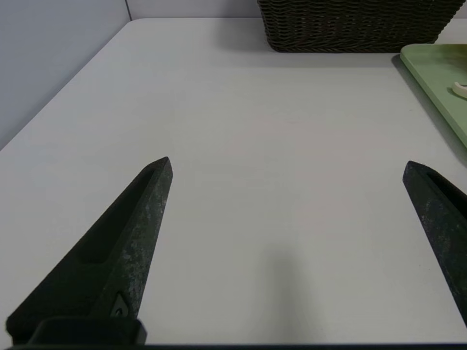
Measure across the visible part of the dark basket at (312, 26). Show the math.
Physical span ≈ 23.8 cm
Edge pixels: (265, 26), (444, 26)
Apparent span = 444 - 265 = 179 px
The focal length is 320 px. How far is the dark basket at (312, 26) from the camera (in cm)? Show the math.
Depth = focal length · physical span / apparent span = 320 · 23.8 / 179 = 42.5 cm
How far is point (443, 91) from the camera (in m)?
0.351
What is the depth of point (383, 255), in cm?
20.2
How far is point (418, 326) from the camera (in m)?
0.170
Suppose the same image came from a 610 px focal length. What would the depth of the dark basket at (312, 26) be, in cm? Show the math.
Depth = focal length · physical span / apparent span = 610 · 23.8 / 179 = 81.1 cm
